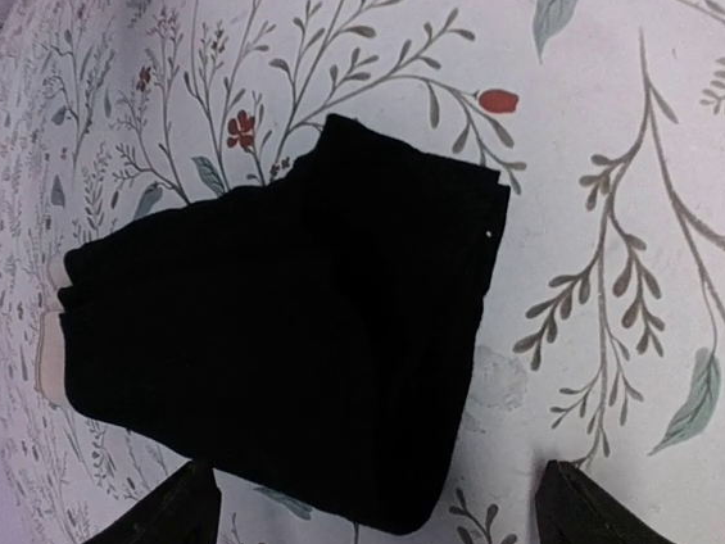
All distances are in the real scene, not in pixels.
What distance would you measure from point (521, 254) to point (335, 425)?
0.073m

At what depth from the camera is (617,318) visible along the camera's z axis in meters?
0.090

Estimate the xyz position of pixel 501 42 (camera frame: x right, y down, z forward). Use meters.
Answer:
(0.037, -0.062, 0.103)

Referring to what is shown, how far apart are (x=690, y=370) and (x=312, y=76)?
5.44 inches

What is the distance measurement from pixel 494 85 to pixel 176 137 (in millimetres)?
132

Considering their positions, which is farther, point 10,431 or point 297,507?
point 10,431

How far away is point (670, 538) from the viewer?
79 millimetres

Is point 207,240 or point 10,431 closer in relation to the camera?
point 207,240

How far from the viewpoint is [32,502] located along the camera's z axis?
318mm

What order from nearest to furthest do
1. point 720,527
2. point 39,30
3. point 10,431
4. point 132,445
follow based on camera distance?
point 720,527 → point 132,445 → point 39,30 → point 10,431

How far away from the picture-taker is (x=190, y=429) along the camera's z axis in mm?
161

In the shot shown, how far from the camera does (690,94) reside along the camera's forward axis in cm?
7.9

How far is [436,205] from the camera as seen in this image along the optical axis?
11.1cm

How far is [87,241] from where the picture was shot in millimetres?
201

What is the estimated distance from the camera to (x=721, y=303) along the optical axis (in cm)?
7.7

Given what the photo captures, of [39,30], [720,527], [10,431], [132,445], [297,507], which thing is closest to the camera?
[720,527]

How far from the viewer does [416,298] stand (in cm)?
11.3

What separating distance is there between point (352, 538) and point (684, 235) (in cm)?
13.2

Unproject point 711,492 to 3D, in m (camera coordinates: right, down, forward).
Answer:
(0.086, 0.055, 0.075)

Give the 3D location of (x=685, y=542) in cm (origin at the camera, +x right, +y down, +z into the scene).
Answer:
(8.3, 7.1, 7.7)

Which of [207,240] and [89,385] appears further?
[89,385]

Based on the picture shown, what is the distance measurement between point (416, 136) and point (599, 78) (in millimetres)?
52

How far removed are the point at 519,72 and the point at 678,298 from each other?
6.9cm
